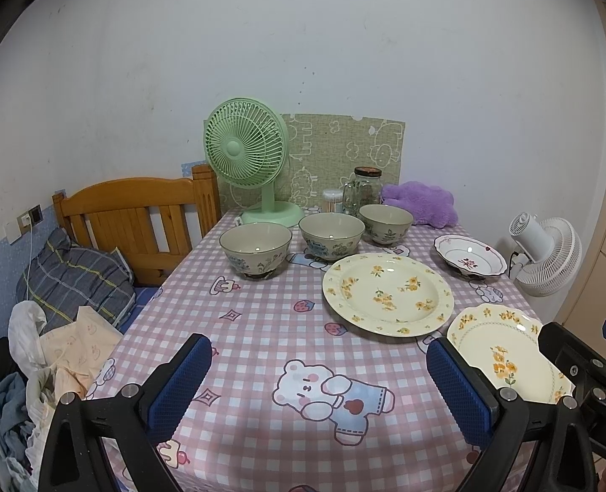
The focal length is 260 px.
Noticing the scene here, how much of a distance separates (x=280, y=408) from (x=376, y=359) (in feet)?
0.44

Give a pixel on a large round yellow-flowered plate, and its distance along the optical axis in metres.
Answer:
(388, 294), 0.400 metres

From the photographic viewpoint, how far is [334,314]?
36.8 centimetres

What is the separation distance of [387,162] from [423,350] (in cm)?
56.3

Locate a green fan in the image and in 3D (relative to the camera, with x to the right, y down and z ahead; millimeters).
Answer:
(249, 153), at (-114, -195, 512)

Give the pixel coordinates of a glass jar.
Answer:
(364,191)

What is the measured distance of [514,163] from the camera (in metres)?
0.63

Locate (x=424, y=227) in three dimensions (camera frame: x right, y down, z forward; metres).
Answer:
(0.334, -0.055, 0.661)

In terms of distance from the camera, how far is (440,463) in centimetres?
15.8

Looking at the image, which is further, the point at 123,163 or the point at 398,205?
the point at 123,163

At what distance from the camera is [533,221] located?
1.771 feet

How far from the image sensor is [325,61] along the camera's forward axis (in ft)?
1.91

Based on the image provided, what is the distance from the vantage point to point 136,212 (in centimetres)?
82.1

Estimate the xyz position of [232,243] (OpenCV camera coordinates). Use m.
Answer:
(-0.127, -0.006, 0.456)

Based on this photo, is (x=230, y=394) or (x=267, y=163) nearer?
(x=230, y=394)

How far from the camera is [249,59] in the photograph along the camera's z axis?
593 millimetres

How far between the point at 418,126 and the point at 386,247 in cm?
38.8

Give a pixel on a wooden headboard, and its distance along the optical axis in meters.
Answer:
[134, 216], 0.829 meters

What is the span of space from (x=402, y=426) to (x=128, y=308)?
0.91 metres

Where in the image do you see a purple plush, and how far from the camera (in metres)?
(421, 207), 0.645 metres

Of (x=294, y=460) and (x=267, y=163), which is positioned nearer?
(x=294, y=460)

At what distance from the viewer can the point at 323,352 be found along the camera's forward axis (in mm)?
308
